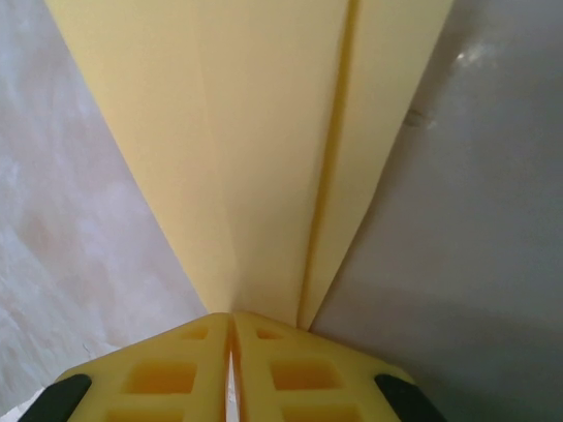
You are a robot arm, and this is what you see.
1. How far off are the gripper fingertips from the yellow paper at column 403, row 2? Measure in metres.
Roughly 0.074 m.
